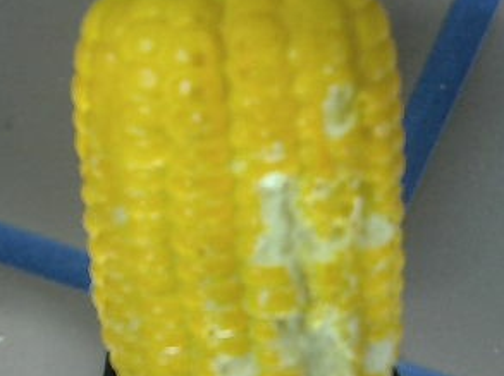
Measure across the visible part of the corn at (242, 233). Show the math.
True size ≈ 4.7 cm
Edge pixels: (88, 233), (399, 233)
Size in pixels = 399 − 88 = 311 px
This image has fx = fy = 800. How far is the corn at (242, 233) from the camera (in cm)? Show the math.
Depth = focal length × true size ÷ size in pixels = 800 × 4.7 ÷ 311 = 12.1 cm
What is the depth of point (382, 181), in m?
0.116
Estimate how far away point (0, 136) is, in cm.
18.6
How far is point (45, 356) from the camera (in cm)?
19.8
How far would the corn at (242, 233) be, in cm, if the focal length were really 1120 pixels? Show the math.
Depth = focal length × true size ÷ size in pixels = 1120 × 4.7 ÷ 311 = 16.9 cm
